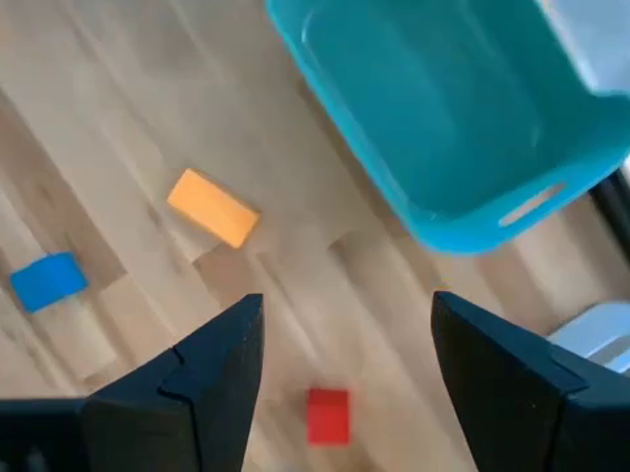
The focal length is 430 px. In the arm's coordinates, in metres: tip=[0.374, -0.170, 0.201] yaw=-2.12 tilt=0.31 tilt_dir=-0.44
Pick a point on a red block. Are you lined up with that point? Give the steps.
Red block: pixel (328, 416)
Going straight down, the gripper lands at: (335, 247)
Error right in the picture ≈ -0.005 m
Error up in the picture ≈ -0.119 m
Picture right, in the arm's axes = (cos(yaw), sin(yaw)) = (cos(-2.12), sin(-2.12)) = (-0.522, -0.853)
Picture up, in the arm's axes = (-sin(yaw), cos(yaw)) = (0.853, -0.522)
Move = error right × picture right + error up × picture up = -0.005 × (-0.522, -0.853) + (-0.119) × (0.853, -0.522) = (-0.099, 0.066) m
Goal = tip + move = (0.374, -0.170) + (-0.099, 0.066) = (0.275, -0.104) m
Length of the move = √((-0.099)² + 0.066²) = 0.119 m
Lined up (within 0.02 m)? 0.119 ≥ 0.02, so no
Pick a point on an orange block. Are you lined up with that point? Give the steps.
Orange block: pixel (213, 207)
Going straight down, the gripper lands at: (335, 247)
Error right in the picture ≈ -0.087 m
Error up in the picture ≈ 0.029 m
Picture right, in the arm's axes = (cos(yaw), sin(yaw)) = (cos(-2.12), sin(-2.12)) = (-0.522, -0.853)
Picture up, in the arm's axes = (-sin(yaw), cos(yaw)) = (0.853, -0.522)
Move = error right × picture right + error up × picture up = -0.087 × (-0.522, -0.853) + 0.029 × (0.853, -0.522) = (0.070, 0.059) m
Goal = tip + move = (0.374, -0.170) + (0.070, 0.059) = (0.444, -0.111) m
Length of the move = √(0.070² + 0.059²) = 0.092 m
Lined up (within 0.02 m)? 0.092 ≥ 0.02, so no
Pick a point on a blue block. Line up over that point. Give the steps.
Blue block: pixel (50, 281)
Going straight down, the gripper lands at: (335, 247)
Error right in the picture ≈ -0.196 m
Error up in the picture ≈ -0.021 m
Picture right, in the arm's axes = (cos(yaw), sin(yaw)) = (cos(-2.12), sin(-2.12)) = (-0.522, -0.853)
Picture up, in the arm's axes = (-sin(yaw), cos(yaw)) = (0.853, -0.522)
Move = error right × picture right + error up × picture up = -0.196 × (-0.522, -0.853) + (-0.021) × (0.853, -0.522) = (0.084, 0.178) m
Goal = tip + move = (0.374, -0.170) + (0.084, 0.178) = (0.458, 0.008) m
Length of the move = √(0.084² + 0.178²) = 0.197 m
Lined up already (within 0.02 m)? 0.197 ≥ 0.02, so no
